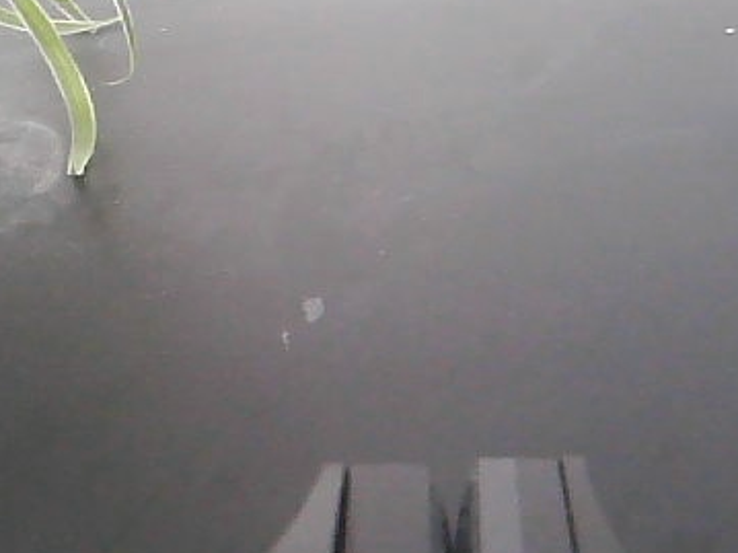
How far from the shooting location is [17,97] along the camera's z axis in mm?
593

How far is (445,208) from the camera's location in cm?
42.0

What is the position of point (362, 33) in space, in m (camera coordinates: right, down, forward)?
(-0.003, -0.138, 0.578)

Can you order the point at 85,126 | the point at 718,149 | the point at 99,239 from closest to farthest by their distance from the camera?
the point at 718,149 < the point at 99,239 < the point at 85,126

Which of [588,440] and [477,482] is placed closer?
[477,482]

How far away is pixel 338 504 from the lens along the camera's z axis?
0.355 feet

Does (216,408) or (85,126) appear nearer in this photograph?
(216,408)

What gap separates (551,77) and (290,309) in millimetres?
199

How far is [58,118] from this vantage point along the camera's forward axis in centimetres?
56.2

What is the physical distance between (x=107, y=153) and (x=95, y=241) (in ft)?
0.274

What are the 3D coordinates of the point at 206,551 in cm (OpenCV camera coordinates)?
(-4.6, 7.9, 29.5)

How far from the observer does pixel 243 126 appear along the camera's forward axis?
0.515 m

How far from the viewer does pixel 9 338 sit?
401mm

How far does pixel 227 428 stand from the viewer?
336 millimetres

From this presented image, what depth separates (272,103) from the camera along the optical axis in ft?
1.737

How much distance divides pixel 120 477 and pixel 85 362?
67mm

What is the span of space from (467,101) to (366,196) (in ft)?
0.289

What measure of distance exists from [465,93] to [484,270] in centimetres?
14.8

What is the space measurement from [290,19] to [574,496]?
0.545 meters

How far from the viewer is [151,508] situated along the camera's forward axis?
0.313 m

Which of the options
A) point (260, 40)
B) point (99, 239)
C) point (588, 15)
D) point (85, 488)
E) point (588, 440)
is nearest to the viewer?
point (588, 440)

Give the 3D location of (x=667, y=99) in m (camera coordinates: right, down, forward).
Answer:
(0.137, -0.082, 0.458)

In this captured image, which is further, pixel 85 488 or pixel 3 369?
pixel 3 369
